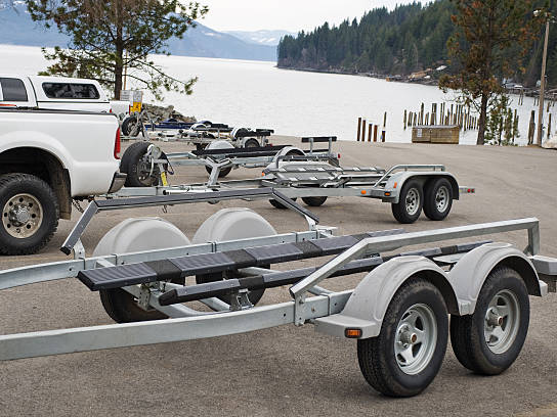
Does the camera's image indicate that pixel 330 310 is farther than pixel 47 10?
No

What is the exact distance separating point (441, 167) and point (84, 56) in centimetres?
2196

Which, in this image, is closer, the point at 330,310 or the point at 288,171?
the point at 330,310

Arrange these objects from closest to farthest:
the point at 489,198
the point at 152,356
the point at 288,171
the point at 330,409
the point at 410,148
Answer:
the point at 330,409
the point at 152,356
the point at 288,171
the point at 489,198
the point at 410,148

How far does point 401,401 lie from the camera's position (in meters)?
4.93

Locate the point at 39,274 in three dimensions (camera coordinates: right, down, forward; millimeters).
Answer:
(-1568, 433, 5328)

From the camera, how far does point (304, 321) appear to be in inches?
187

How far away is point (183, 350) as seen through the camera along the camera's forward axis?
5.87 meters

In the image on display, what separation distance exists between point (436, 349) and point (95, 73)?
26670 mm

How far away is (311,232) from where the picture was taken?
22.5ft

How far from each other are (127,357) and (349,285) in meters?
3.03

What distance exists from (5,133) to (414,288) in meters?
5.69

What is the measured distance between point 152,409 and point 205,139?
16.3 m

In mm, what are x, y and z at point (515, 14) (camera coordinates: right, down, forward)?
(12666, -10367, 43343)

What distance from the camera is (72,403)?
478 centimetres

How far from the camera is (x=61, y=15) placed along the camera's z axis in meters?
28.7

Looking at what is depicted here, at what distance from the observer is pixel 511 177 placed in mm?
20235

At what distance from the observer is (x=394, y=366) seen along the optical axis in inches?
189

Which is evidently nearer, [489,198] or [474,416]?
[474,416]

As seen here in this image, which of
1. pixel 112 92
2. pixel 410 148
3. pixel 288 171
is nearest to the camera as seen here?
pixel 288 171

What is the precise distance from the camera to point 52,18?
2868cm

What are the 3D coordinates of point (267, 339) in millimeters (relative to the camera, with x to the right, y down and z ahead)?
(-81, 997, 6149)

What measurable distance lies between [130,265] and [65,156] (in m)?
4.35
